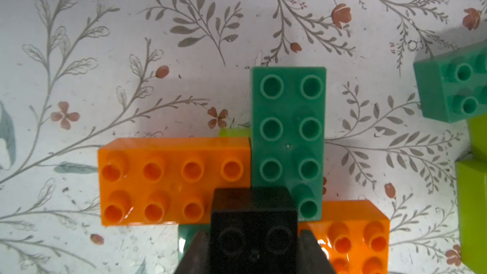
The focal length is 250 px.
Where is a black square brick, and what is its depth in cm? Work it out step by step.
Position in the image: (252, 244)
Opposite edges: (210, 245), (297, 245)
Size in the image = 297 - 210 = 87 px
Actual size ~ 3.0 cm
Depth = focal length * actual size / size in the image = 250 * 3.0 / 87 = 8.6 cm
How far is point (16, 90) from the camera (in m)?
0.133
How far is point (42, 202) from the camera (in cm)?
13.8
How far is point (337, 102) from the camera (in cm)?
14.1
